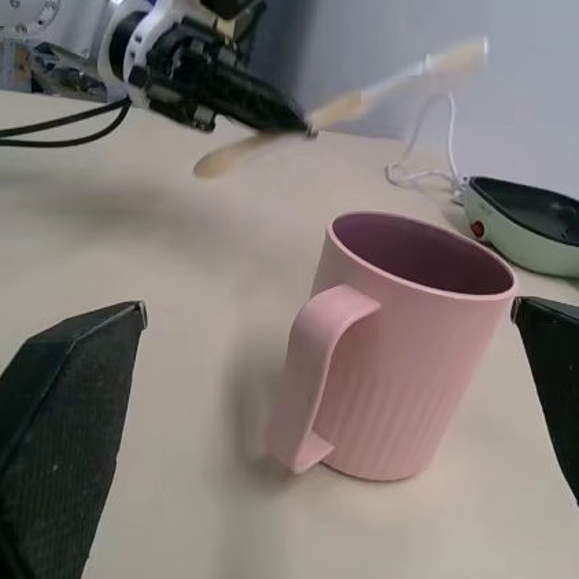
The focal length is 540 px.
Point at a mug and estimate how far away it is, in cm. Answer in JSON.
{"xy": [394, 350], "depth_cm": 20.2}
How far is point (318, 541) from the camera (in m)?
0.20
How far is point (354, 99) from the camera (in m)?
0.34
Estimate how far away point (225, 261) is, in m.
0.39
